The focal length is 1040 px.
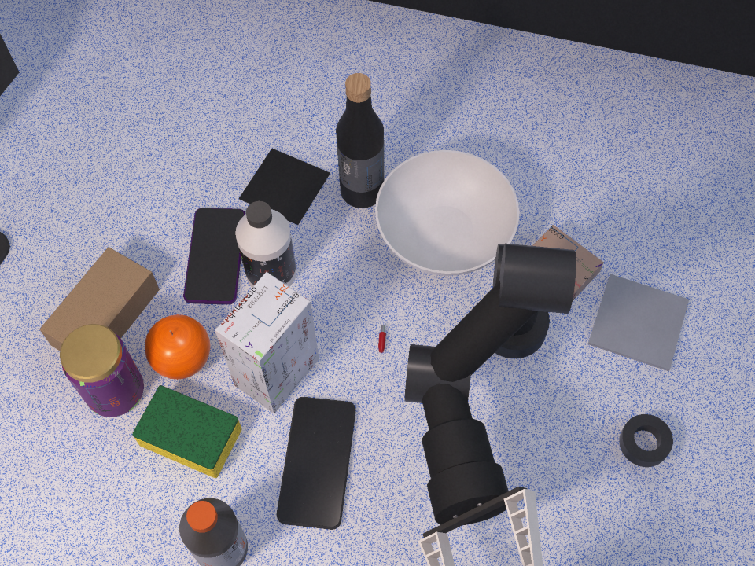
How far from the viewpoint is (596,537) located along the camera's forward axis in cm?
119.9

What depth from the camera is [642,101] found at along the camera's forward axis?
1.482m

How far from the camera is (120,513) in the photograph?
1.216m

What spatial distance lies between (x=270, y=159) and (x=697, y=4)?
2.027ft

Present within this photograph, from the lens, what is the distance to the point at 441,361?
1140mm

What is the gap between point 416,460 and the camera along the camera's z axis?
1.243m

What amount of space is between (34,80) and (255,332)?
2.048 ft

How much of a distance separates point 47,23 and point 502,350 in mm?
848

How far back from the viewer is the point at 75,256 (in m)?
1.374

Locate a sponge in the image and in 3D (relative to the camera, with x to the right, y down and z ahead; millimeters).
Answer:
[187, 431], at (-223, 174, 1220)

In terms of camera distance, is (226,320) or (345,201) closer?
(226,320)

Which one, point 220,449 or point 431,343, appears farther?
point 431,343

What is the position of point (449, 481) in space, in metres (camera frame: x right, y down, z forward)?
(0.075, 0.206, 1.078)

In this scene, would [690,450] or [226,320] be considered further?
[690,450]

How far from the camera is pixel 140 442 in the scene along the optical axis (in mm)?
1235

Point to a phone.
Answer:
(316, 463)

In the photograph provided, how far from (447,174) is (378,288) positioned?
7.29 inches

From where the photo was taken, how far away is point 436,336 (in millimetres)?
1317

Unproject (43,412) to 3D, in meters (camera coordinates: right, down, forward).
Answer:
(-0.410, 0.159, 1.275)
